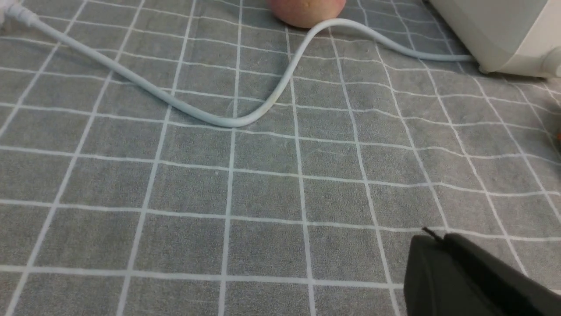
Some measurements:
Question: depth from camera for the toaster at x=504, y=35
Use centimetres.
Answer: 38.0 cm.

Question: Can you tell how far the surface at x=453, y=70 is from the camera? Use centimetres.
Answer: 42.7 cm.

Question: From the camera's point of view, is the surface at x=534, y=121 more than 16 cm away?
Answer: Yes.

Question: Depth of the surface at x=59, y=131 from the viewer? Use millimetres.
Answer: 238 mm.

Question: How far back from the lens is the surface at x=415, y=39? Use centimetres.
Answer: 45.4 cm.

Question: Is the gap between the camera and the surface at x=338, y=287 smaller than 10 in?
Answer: Yes.

